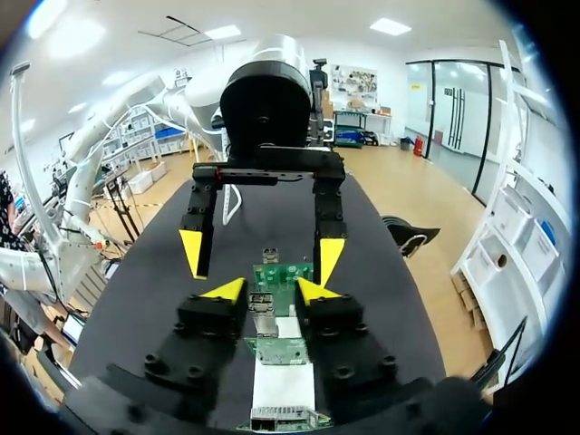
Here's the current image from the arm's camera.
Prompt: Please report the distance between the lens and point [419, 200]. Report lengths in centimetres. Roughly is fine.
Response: Around 178 cm.

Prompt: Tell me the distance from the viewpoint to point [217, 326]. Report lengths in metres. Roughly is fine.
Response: Around 0.07 m.

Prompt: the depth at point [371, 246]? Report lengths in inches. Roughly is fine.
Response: Around 15 in.

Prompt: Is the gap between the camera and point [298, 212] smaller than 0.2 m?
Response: No.

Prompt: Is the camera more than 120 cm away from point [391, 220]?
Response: No.

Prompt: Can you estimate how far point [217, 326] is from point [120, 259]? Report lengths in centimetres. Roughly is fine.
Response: Around 131 cm.

